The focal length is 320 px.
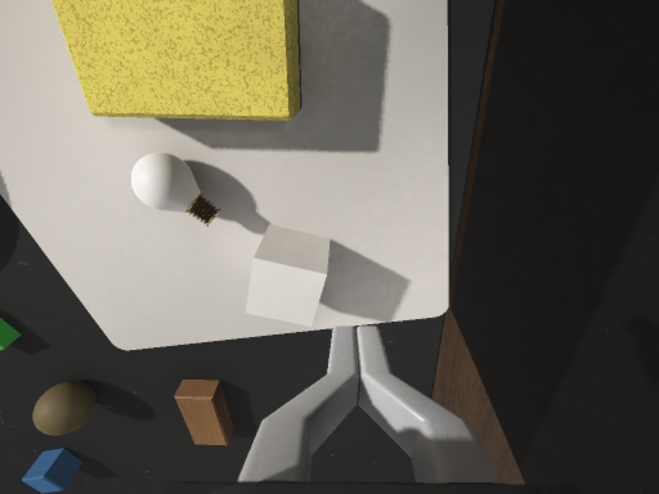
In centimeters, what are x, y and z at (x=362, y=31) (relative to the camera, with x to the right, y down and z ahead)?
(1.5, -10.1, 14.8)

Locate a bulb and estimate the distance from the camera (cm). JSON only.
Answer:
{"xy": [170, 187], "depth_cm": 16.2}

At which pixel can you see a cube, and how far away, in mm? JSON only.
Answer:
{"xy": [288, 275], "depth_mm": 171}

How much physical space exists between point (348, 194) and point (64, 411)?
11.58 inches

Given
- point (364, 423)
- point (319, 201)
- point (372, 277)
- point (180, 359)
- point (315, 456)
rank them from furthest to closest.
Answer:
1. point (315, 456)
2. point (364, 423)
3. point (180, 359)
4. point (372, 277)
5. point (319, 201)

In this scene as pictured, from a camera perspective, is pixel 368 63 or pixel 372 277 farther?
pixel 372 277

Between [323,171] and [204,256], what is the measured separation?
10.2 cm

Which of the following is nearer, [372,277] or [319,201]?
[319,201]

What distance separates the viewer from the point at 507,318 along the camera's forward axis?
2.797ft

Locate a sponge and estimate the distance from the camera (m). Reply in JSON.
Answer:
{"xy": [185, 57], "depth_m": 0.128}

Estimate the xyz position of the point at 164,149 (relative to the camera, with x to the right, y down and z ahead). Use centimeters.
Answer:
(-9.4, -5.5, 18.0)

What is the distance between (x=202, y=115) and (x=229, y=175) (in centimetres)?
4.9

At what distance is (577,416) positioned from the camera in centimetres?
59.6

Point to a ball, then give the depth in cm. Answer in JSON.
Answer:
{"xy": [64, 408], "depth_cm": 26.3}

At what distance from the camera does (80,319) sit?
25.3cm

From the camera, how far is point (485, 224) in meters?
0.97

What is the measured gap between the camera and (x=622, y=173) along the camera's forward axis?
482 mm

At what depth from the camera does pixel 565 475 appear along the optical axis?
0.63 meters

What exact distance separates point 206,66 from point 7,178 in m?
0.16

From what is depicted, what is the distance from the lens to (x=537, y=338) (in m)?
0.72

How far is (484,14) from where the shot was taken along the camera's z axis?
0.14 metres

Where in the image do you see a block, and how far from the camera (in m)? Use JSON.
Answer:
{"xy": [205, 411], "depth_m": 0.276}
